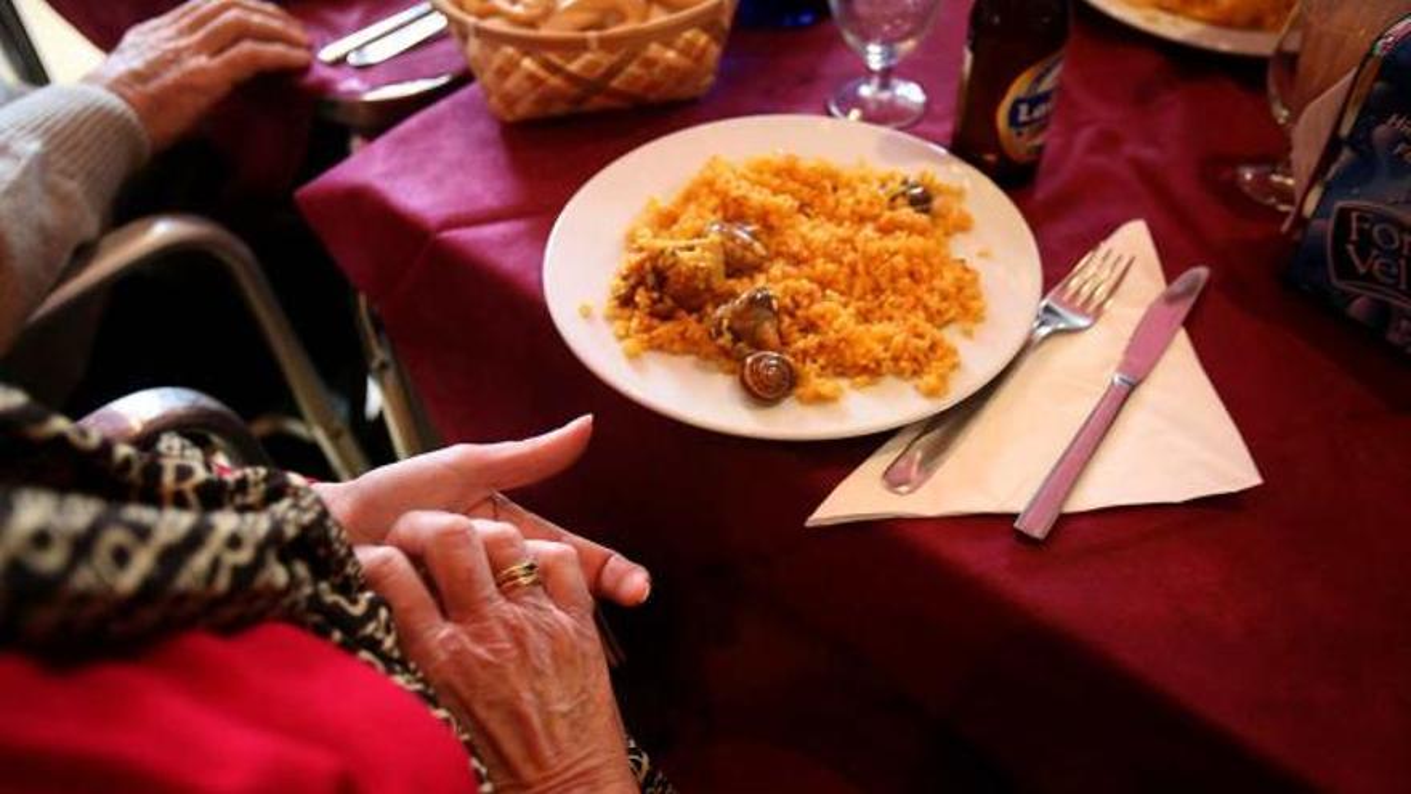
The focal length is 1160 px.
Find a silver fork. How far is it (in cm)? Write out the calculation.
Position in the image: (1049, 320)
Edges: (889, 486), (1119, 255)
Apparent size = √((1119 − 889)² + (486 − 255)²) = 326 px
Physical size ≈ 18.0 cm
Depth = focal length × physical size / apparent size = 1160 × 18.0 / 326 = 64.0 cm
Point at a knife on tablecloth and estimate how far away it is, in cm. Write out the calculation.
Position in the image: (1115, 400)
Edges: (1025, 534), (1198, 268)
Apparent size = √((1198 − 1025)² + (534 − 268)²) = 317 px
Physical size ≈ 16.5 cm
Depth = focal length × physical size / apparent size = 1160 × 16.5 / 317 = 60.4 cm
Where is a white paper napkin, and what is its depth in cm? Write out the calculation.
Position in the image: (1052, 413)
Edges: (808, 518), (1209, 380)
Apparent size = √((1209 − 808)² + (518 − 380)²) = 424 px
Physical size ≈ 21.4 cm
Depth = focal length × physical size / apparent size = 1160 × 21.4 / 424 = 58.5 cm
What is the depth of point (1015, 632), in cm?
54.0
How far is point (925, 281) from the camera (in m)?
0.641
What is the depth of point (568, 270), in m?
0.654
